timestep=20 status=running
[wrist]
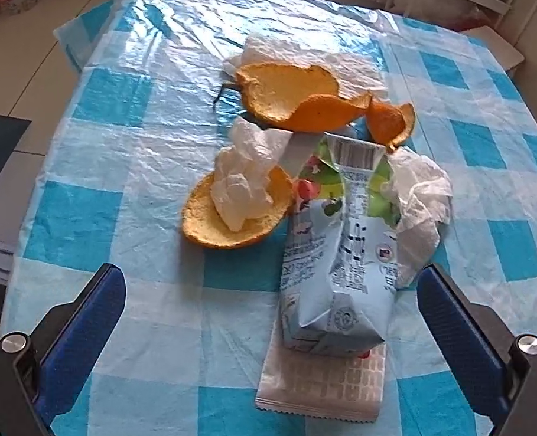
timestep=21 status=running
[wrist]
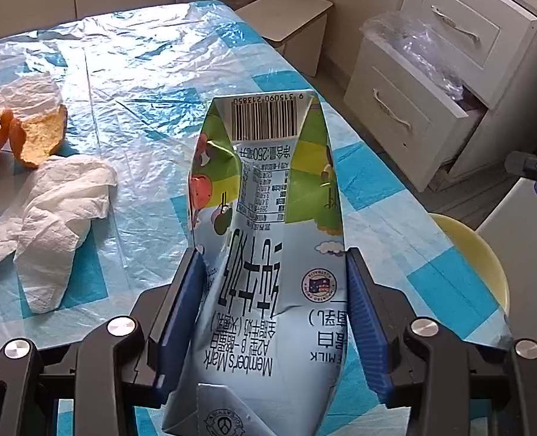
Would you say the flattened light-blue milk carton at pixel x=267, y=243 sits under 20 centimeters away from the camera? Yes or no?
Yes
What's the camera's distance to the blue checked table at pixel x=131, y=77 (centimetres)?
30.0 centimeters
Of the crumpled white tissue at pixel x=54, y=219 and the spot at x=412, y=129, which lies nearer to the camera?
The crumpled white tissue at pixel x=54, y=219
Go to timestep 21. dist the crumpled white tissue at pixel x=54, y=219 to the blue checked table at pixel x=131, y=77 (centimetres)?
17.4 centimeters
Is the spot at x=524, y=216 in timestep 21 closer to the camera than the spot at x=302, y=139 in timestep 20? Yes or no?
No
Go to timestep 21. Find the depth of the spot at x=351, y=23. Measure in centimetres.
89.2 centimeters
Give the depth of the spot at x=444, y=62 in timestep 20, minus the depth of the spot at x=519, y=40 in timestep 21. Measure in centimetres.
-11.9 centimeters
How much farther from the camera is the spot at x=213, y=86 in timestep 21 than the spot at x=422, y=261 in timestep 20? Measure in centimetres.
8.1 centimeters
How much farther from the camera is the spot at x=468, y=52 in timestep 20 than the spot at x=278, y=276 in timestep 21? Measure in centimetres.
29.1 centimeters
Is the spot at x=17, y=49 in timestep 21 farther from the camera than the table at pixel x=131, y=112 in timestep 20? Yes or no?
Yes
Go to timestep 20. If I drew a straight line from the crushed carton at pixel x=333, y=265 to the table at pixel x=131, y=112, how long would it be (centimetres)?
18.5 centimeters
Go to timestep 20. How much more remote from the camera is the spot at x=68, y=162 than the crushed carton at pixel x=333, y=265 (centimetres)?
4.8 centimeters
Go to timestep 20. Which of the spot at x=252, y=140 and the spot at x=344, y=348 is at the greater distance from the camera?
The spot at x=252, y=140
